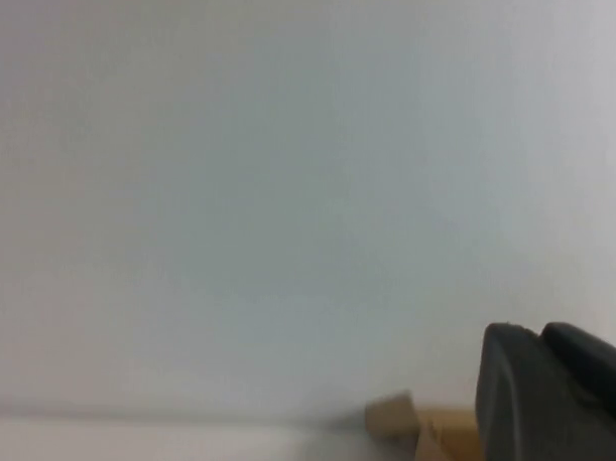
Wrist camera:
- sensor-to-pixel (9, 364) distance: 25.0 inches.
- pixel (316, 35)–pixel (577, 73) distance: 10.5 inches.
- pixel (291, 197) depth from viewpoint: 24.5 inches.
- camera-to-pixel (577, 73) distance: 24.6 inches.
